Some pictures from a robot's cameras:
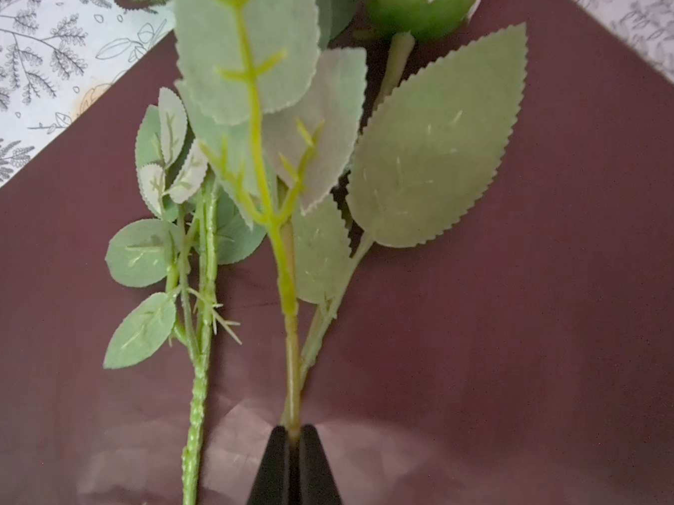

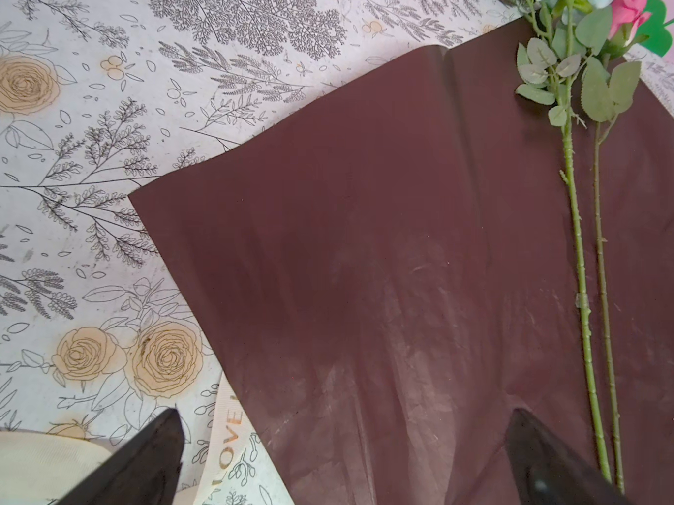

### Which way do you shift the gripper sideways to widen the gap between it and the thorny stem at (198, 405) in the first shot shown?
right

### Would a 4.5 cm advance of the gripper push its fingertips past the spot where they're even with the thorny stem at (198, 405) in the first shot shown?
Yep.

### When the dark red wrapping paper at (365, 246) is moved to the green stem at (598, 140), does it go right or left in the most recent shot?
right

